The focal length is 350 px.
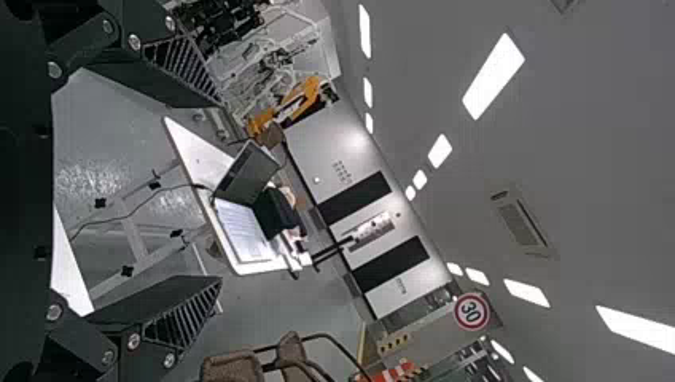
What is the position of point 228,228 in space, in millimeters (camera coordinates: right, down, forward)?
(-375, 128, 1130)

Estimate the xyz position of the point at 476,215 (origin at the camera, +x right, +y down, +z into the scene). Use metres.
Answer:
(2.084, 0.411, 5.374)

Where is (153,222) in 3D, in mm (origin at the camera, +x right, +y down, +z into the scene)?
(-1186, 205, 2153)

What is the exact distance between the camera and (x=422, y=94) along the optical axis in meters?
4.966

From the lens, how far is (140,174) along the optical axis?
7.616 feet

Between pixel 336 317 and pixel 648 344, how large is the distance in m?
3.972

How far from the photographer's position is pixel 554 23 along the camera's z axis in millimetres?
2167

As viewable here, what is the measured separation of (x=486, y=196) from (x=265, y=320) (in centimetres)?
325.6

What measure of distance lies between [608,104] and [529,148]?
1062 mm

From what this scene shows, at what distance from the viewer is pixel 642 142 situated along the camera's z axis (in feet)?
6.651

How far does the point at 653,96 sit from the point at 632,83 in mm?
121

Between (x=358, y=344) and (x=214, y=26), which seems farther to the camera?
(x=358, y=344)

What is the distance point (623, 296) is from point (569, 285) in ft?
2.697

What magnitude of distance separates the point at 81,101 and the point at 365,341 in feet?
21.970

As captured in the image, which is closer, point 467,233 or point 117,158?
point 117,158

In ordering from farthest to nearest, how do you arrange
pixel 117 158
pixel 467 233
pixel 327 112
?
pixel 327 112 → pixel 467 233 → pixel 117 158

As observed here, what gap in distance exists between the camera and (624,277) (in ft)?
9.162

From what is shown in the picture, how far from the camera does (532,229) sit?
3.781 metres

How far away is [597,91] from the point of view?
213.0 cm

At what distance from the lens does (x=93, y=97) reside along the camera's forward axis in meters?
2.269

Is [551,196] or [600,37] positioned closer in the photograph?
[600,37]

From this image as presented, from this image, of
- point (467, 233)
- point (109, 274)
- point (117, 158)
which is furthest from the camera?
point (467, 233)

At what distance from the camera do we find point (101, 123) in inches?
86.70
